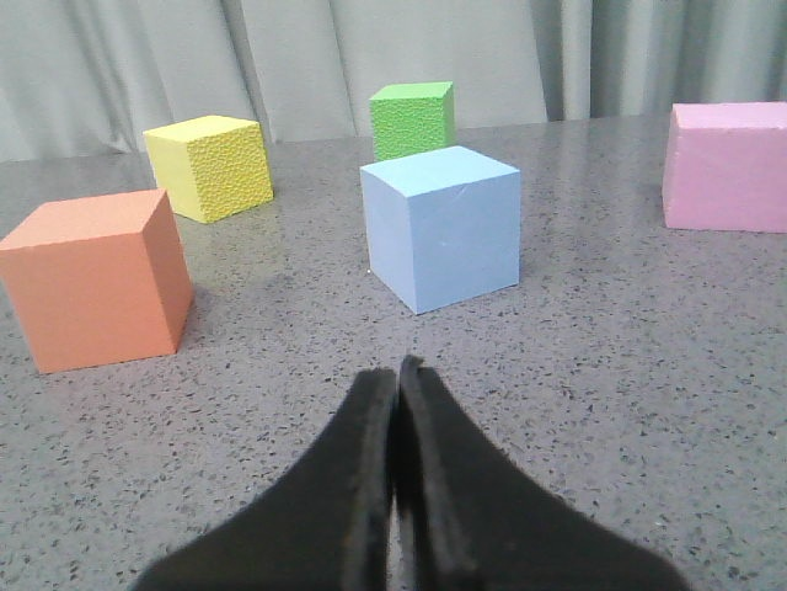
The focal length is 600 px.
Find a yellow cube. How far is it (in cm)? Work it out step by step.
Position in the image: (209, 160)
Opposite edges: (157, 181), (265, 154)
Size in the image = √((265 − 157)² + (181 − 154)²) = 111 px
Physical size ≈ 8.2 cm
Distance = focal length × physical size / size in the image = 600 × 8.2 / 111 = 44.3 cm
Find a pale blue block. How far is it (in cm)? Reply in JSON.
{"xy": [440, 208], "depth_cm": 27.6}
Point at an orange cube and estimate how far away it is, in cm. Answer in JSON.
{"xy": [94, 273], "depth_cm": 25.8}
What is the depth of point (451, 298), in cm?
29.8
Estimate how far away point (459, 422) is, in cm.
9.5
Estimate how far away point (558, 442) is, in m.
0.208
